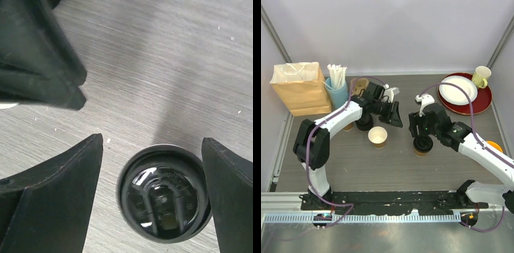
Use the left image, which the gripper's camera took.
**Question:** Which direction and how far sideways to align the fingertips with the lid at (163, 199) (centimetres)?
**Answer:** Right: 1.0 centimeters

